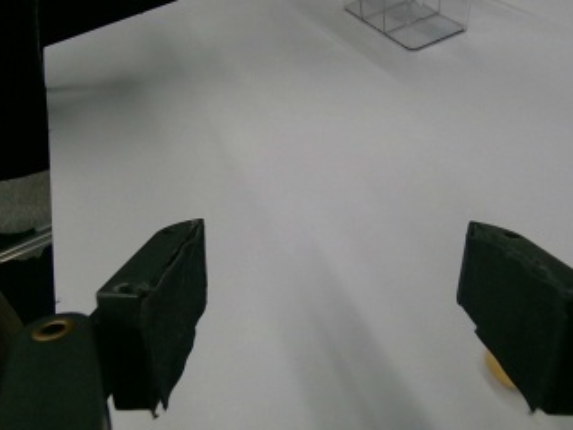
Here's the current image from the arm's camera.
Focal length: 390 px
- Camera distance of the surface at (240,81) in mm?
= 351
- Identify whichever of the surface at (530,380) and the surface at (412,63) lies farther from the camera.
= surface at (412,63)
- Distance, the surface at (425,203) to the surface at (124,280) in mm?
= 189
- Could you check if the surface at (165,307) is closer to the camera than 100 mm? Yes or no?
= yes
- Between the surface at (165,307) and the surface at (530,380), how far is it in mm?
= 70
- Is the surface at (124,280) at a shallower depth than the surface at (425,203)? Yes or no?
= yes
